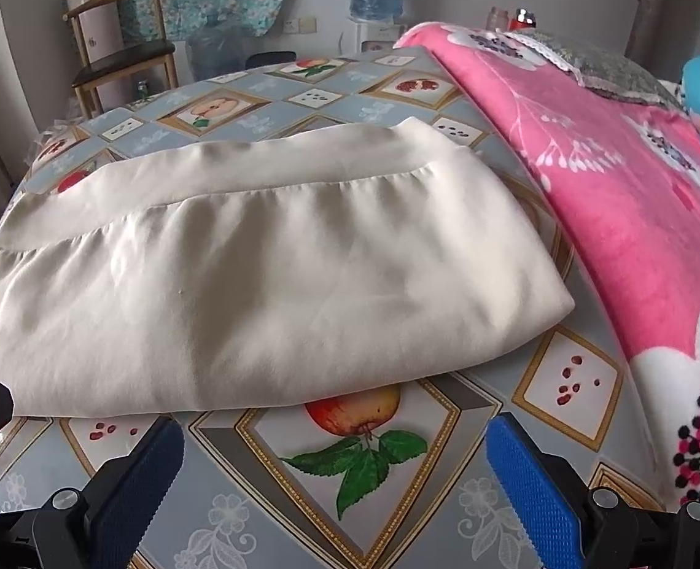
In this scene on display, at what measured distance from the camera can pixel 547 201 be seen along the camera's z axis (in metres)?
0.33

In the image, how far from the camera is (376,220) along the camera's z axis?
10.50 inches

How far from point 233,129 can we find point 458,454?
42.6 centimetres

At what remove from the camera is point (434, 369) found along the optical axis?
20.3 cm

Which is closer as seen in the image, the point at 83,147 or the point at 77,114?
the point at 83,147

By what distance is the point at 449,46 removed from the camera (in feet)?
2.00

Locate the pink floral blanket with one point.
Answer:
(695,282)

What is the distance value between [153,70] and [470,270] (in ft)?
6.50

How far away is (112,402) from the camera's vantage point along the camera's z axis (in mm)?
174

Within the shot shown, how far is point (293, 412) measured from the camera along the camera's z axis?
20.3 centimetres

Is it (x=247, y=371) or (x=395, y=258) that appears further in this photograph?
(x=395, y=258)

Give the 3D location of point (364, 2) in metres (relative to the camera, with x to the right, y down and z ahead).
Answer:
(0.083, -1.352, 1.434)

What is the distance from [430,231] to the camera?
266mm

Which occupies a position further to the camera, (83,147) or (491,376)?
(83,147)

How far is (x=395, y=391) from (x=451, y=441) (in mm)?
45

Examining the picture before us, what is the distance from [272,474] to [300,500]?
0.02 meters

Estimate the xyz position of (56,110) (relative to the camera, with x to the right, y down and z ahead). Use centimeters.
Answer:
(-131.6, -84.0, 120.0)

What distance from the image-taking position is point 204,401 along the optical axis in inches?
7.11
